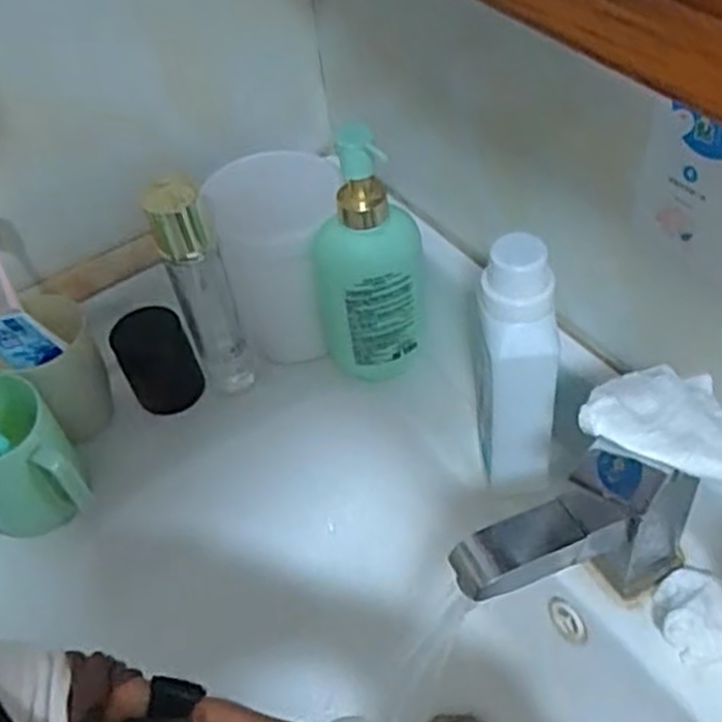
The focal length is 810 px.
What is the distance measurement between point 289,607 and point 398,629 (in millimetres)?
91

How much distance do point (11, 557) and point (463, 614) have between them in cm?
35.3

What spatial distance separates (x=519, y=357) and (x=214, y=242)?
0.236m

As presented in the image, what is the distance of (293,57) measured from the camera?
29.99 inches

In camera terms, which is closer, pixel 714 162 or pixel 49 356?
pixel 714 162

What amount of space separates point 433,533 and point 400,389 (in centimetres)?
12.3

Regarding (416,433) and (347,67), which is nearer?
(416,433)

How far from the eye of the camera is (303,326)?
691 mm

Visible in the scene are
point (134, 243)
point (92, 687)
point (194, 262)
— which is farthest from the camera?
point (134, 243)

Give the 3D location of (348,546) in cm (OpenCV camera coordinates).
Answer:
(-1.0, 15.4, 67.5)

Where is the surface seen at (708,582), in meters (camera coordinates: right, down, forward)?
(0.227, 0.145, 0.519)

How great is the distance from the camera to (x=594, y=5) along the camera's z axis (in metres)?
0.255

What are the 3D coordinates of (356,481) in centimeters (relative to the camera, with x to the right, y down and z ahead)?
(-0.3, 10.2, 68.4)

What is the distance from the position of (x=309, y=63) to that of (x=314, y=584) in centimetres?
47.5

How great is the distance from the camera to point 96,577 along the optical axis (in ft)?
2.120

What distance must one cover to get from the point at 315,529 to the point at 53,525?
201 mm

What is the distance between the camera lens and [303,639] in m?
0.674

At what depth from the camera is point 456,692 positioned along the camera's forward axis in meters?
0.652

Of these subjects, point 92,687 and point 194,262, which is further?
point 194,262

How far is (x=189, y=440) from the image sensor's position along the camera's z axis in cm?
67.9

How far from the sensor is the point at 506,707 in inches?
25.18

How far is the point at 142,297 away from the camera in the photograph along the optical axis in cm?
73.3

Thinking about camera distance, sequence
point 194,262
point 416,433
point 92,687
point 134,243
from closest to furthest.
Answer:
point 92,687
point 194,262
point 416,433
point 134,243
